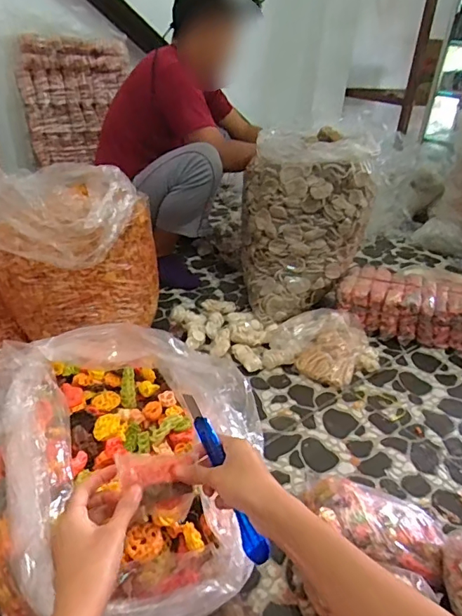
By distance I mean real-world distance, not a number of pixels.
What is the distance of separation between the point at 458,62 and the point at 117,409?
1.91 m

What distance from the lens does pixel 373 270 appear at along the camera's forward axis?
1.40 meters

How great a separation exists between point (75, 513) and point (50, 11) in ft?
5.74

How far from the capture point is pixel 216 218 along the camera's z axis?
78.50 inches

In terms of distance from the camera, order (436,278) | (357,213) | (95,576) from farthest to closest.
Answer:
(436,278) > (357,213) > (95,576)

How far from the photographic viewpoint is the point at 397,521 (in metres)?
0.73

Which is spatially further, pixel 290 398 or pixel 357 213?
pixel 357 213

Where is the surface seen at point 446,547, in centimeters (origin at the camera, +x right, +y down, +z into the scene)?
(32.7, 36.3, 70.4)

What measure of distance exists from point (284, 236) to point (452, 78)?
1.19 metres

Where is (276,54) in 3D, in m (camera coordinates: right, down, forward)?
(0.199, -1.099, 2.013)

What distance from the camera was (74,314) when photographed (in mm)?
1042

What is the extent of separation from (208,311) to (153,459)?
941 mm

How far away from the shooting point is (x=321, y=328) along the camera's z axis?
1215 mm

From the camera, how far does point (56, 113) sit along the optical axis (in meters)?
1.71

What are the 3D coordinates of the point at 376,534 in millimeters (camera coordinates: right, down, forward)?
(222, 347, 710)

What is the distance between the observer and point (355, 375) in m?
1.19

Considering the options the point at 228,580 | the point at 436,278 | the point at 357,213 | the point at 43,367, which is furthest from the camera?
the point at 436,278

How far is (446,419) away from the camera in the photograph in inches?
42.69

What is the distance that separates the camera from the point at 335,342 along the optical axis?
3.929 feet

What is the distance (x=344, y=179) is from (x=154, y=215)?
1.817ft

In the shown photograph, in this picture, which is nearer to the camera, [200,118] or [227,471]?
[227,471]

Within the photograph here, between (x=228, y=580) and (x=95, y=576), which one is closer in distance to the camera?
(x=95, y=576)

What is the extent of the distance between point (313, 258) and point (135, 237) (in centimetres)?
50.2
